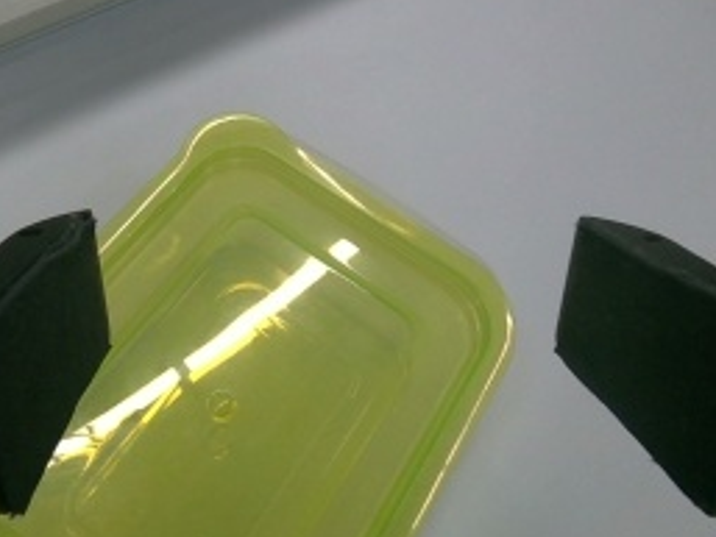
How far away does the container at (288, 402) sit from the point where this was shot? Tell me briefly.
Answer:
Roughly 0.199 metres.
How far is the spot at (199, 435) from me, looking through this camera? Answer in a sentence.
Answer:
It's roughly 0.188 metres from the lens.
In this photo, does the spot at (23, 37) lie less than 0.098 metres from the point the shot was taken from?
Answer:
No
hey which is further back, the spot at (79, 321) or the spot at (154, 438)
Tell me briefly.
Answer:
the spot at (154, 438)
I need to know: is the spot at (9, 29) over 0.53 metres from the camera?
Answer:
No
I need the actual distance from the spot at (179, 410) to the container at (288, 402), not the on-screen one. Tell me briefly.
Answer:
0.035 metres or so.
